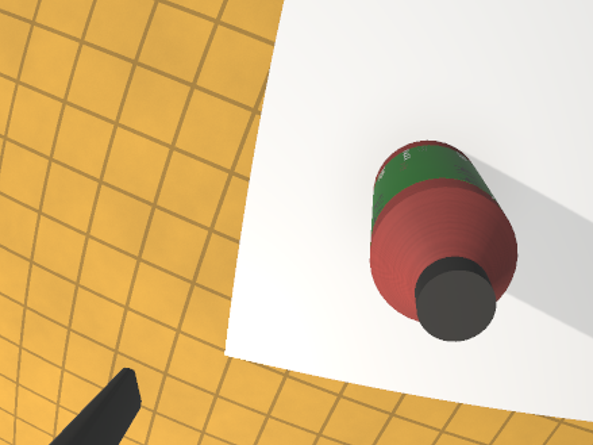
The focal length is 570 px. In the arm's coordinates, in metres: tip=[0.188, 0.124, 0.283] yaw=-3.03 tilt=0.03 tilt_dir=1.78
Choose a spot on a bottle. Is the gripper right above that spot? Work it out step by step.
Bottle: pixel (439, 241)
Going straight down, the gripper lands at: (383, 139)
Error right in the image ≈ 0.022 m
Error up in the image ≈ -0.017 m
Image right, in the arm's axes = (cos(yaw), sin(yaw)) = (cos(-3.03), sin(-3.03)) = (-0.994, -0.111)
Image up, in the arm's axes = (-sin(yaw), cos(yaw)) = (0.111, -0.994)
Move = error right × image right + error up × image up = 0.022 × (-0.994, -0.111) + (-0.017) × (0.111, -0.994) = (-0.024, 0.014) m
Target = tip + move = (0.188, 0.124) + (-0.024, 0.014) = (0.164, 0.138) m
Length of the move = √((-0.024)² + 0.014²) = 0.028 m
Lined up (within 0.02 m)? 0.028 ≥ 0.02, so no
